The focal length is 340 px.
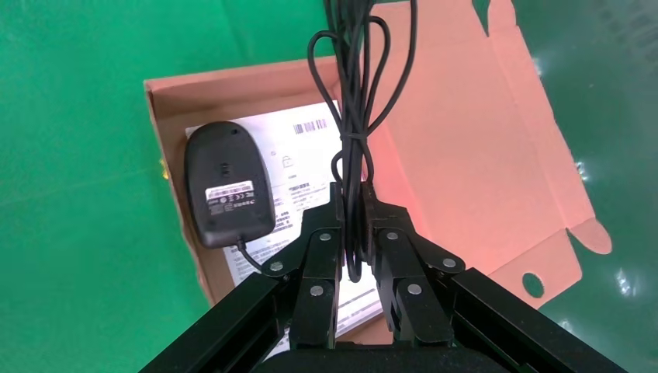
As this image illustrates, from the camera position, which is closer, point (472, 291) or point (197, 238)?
point (472, 291)

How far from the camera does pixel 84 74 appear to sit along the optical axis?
25.3 cm

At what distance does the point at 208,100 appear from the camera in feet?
0.905

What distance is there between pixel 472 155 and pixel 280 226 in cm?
19.3

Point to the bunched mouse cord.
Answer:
(352, 94)

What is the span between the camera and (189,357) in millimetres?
71

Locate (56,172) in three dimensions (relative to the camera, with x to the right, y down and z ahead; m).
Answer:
(-0.189, -0.012, 0.231)

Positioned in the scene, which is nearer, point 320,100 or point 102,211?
point 102,211

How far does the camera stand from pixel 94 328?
0.720ft

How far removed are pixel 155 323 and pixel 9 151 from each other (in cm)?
15.0

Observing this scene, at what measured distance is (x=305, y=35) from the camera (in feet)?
1.147

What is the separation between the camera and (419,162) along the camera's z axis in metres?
0.297

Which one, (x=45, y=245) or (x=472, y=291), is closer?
(x=472, y=291)

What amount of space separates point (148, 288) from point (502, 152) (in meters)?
0.340

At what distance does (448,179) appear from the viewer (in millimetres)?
306

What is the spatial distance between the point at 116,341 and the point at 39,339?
0.134 feet

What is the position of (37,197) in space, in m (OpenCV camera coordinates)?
(-0.196, 0.005, 0.223)

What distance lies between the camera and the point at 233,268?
265 mm
